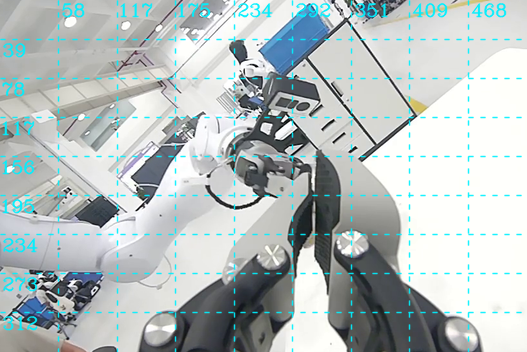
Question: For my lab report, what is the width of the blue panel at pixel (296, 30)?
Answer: 0.27 m

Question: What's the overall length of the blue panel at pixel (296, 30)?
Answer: 0.52 m

